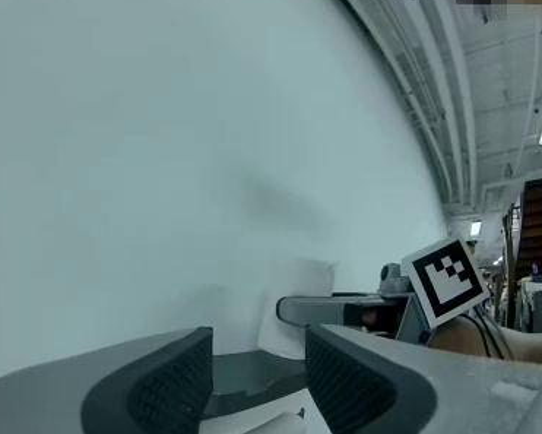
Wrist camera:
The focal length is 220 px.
The z-distance from the camera to the surface at (436, 155) is 2364 millimetres.
The surface at (377, 59) and the surface at (252, 246) are 1726 millimetres apart.
The camera is separated from the surface at (433, 316) by 141 millimetres.
The surface at (162, 75) lies at roughly 231 millimetres from the camera.
